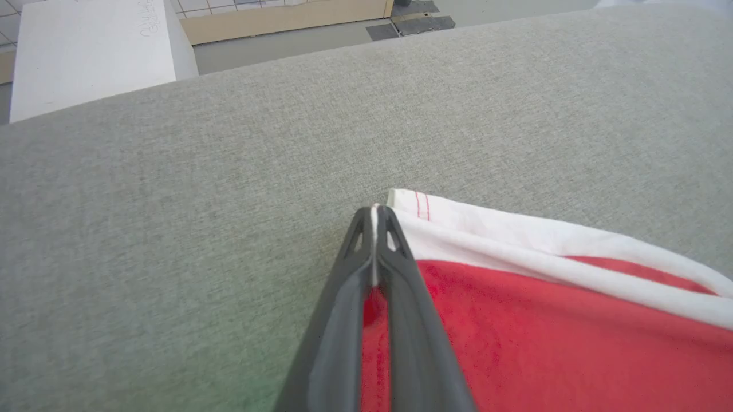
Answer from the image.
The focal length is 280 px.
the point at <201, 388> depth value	0.094 m.
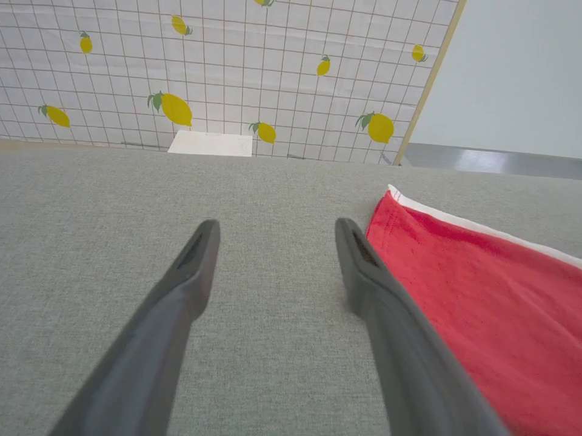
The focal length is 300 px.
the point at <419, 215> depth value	0.292 m.
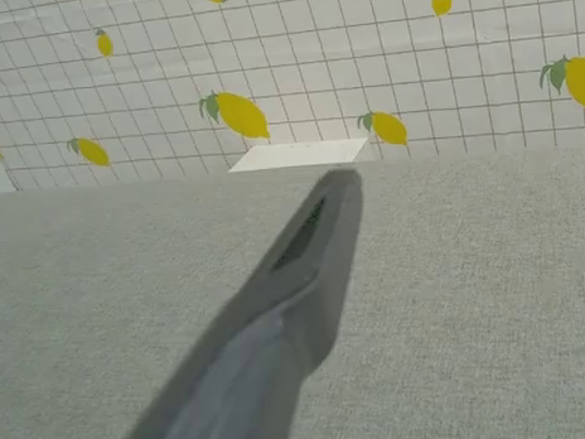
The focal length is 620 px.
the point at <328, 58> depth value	0.958 m.
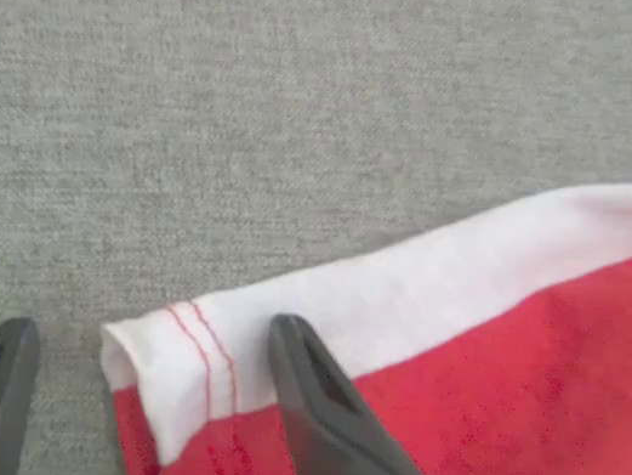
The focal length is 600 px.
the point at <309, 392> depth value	0.086 m.
